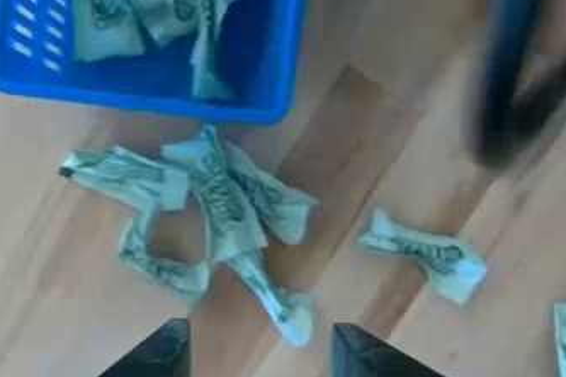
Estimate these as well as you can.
- Estimate how much forward motion is left before the fingertips come level with the basket at (x=147, y=63).
(a) 0.123 m (b) 0.174 m
- b
- In the wrist camera, up or down from the end effector centerline, how far is the basket at (x=147, y=63)?
(a) down 0.052 m (b) up 0.052 m
- b
- How far is the basket at (x=147, y=63) displaced sideways from the gripper fingers?
(a) right 0.044 m (b) left 0.044 m
- b
